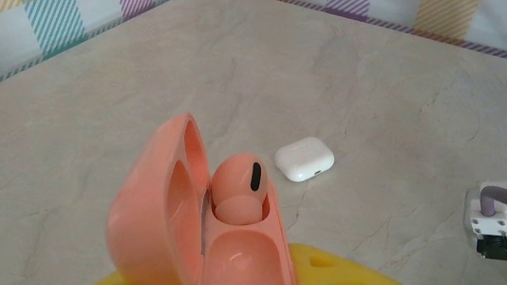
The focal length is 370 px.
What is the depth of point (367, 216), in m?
0.355
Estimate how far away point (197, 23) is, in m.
0.681
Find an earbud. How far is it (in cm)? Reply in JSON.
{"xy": [238, 187], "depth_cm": 9.4}
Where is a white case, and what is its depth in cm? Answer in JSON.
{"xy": [304, 159], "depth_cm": 38.6}
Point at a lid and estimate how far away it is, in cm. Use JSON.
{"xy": [154, 224], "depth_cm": 6.0}
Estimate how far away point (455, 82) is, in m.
0.530
